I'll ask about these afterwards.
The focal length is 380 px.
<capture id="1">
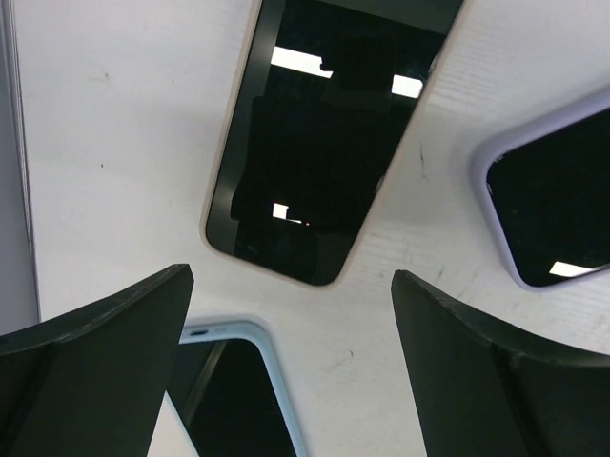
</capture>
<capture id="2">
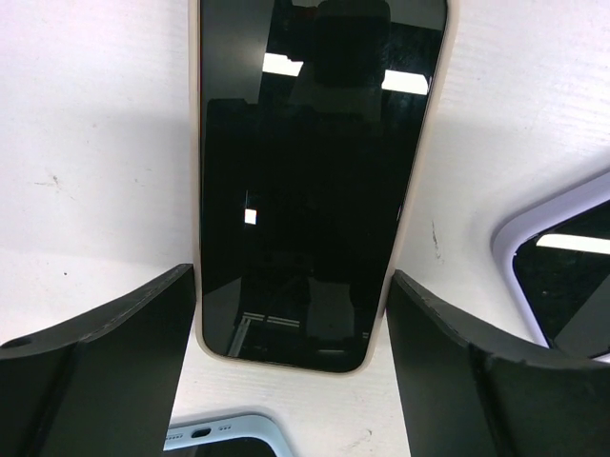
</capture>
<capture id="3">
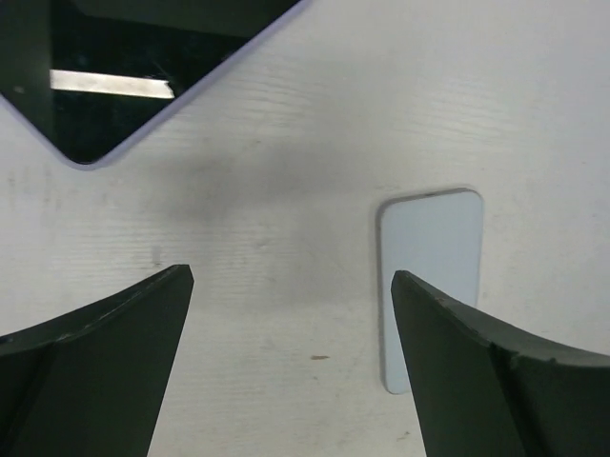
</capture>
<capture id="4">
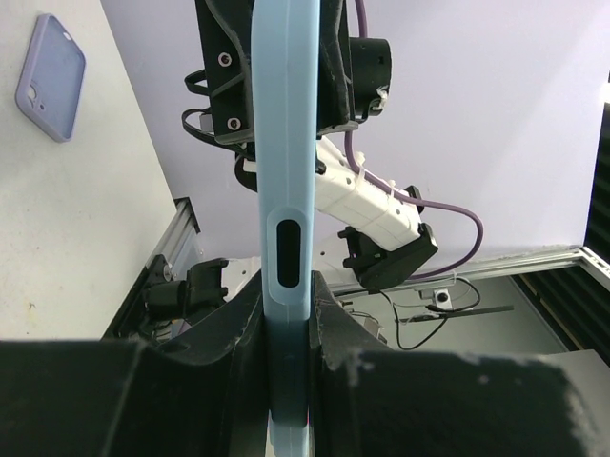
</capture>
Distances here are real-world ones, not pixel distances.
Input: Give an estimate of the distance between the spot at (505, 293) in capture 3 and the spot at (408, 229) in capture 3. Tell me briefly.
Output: That's roughly 10.2 centimeters.
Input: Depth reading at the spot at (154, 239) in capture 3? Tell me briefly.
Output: It's 20.3 centimeters away.
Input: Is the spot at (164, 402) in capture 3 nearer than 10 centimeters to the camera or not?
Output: No
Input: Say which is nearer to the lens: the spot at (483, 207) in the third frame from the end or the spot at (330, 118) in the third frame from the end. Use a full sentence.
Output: The nearer one is the spot at (330, 118) in the third frame from the end.
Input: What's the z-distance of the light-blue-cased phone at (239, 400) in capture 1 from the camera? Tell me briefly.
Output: 23.5 centimeters, roughly.
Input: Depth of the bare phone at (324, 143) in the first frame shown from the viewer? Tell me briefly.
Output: It's 16.5 centimeters away.
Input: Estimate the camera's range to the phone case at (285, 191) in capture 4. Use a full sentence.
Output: The camera is 7.2 centimeters from the phone case at (285, 191) in capture 4.
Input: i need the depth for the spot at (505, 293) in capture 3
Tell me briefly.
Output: Looks like 27.1 centimeters.
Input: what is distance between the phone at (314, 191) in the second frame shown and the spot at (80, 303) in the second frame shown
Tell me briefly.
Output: Somewhere around 12.3 centimeters.
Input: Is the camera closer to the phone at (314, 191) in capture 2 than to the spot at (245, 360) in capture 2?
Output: Yes
